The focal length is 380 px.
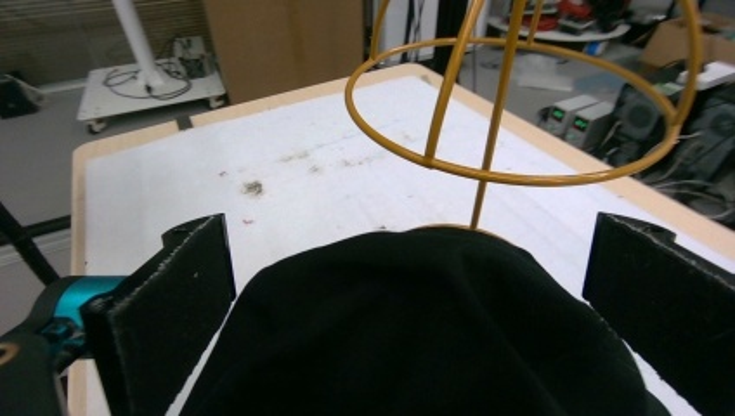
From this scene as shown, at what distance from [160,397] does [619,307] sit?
0.093 metres

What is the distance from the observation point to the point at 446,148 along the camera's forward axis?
47.8 centimetres

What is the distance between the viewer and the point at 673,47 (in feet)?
6.870

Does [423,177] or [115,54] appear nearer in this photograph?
[423,177]

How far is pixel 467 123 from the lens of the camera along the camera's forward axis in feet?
1.728

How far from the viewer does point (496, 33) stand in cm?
275.9

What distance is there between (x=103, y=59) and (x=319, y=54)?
4.513ft

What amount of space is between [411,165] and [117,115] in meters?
1.914

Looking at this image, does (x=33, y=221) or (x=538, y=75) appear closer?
(x=33, y=221)

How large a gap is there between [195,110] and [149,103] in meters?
0.211

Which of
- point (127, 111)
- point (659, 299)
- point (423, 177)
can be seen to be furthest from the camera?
point (127, 111)

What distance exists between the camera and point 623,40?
2.764m

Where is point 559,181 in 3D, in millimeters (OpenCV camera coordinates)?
(66, -9, 128)

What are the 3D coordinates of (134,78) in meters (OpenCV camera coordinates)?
(-1.317, -0.728, 2.115)

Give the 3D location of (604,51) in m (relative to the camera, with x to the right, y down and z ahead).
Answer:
(1.680, -1.110, 2.653)

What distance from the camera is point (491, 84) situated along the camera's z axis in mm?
2294

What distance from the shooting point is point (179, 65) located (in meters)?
2.208

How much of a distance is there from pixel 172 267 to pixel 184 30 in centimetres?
270.7

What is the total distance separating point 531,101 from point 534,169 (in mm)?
1902

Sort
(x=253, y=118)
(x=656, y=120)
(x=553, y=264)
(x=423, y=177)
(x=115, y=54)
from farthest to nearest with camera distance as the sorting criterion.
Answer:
(x=115, y=54) > (x=656, y=120) > (x=253, y=118) > (x=423, y=177) > (x=553, y=264)

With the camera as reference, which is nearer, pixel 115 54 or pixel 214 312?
pixel 214 312

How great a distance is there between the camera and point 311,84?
2030 millimetres

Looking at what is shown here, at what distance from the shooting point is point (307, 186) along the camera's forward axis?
42.3 centimetres
